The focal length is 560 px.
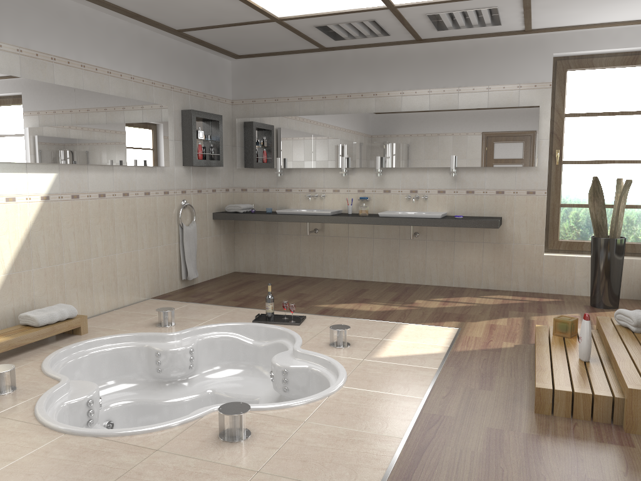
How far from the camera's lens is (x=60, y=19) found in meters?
4.35

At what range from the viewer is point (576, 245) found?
5747 millimetres

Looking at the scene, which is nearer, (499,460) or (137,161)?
(499,460)

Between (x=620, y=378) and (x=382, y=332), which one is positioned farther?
(x=382, y=332)

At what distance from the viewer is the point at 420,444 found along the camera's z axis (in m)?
2.50

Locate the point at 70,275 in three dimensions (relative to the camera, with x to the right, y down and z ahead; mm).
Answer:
(-2047, 284, 4544)

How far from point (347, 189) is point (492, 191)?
1599 mm

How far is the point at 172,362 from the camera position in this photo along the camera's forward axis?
4.06 m

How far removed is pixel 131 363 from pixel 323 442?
217 centimetres

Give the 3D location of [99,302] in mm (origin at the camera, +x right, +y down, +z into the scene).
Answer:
(-1935, 546, 4867)

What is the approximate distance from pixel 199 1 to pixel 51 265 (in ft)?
7.92

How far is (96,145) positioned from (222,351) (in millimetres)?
2010

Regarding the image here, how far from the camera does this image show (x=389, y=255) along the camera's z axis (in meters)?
6.31

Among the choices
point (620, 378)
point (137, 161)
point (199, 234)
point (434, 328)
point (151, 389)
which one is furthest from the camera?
point (199, 234)

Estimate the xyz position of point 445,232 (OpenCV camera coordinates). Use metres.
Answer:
(1.36, -0.09, 6.06)

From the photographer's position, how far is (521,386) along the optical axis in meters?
3.19

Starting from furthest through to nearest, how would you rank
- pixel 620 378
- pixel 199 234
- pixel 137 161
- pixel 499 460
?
pixel 199 234, pixel 137 161, pixel 620 378, pixel 499 460

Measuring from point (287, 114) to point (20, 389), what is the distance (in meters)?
4.34

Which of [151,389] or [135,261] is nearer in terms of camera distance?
[151,389]

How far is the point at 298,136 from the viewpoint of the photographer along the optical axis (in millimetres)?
6469

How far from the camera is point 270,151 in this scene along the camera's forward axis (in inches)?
261

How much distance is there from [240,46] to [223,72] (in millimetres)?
706

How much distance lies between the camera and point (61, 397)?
124 inches
